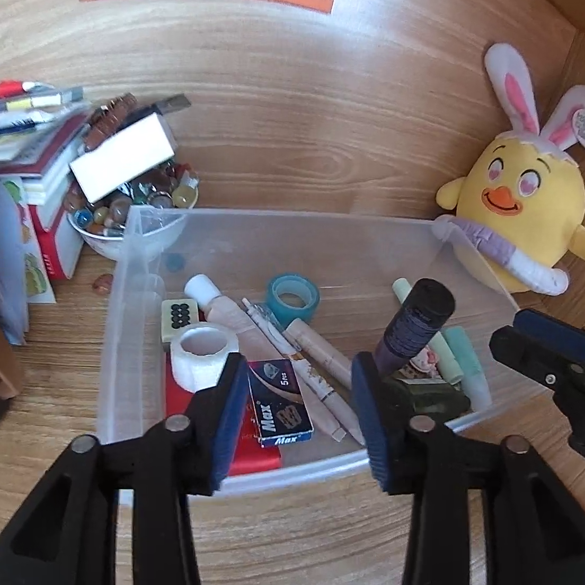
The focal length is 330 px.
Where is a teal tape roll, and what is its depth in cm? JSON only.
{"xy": [293, 300], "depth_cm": 24.6}
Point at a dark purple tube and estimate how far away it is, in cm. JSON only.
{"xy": [413, 329], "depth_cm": 16.3}
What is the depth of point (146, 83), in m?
0.213
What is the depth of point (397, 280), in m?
0.288
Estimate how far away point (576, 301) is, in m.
0.292
